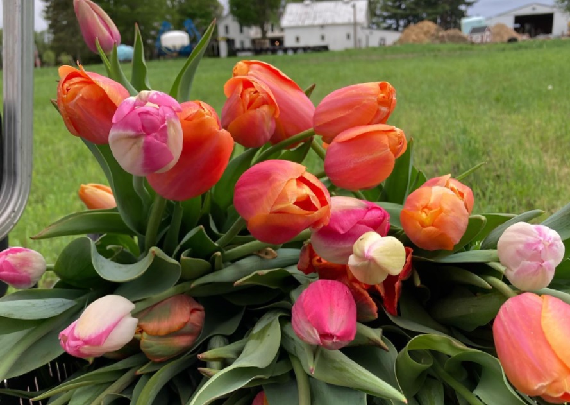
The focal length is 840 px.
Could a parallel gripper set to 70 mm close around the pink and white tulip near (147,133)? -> yes
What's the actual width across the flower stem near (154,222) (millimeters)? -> 9
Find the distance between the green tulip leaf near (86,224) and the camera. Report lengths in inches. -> 28.5
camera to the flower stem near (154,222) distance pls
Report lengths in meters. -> 0.683
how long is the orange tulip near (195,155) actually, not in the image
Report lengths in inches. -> 2.8
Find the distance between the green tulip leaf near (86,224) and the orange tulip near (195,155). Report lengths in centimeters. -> 16.2
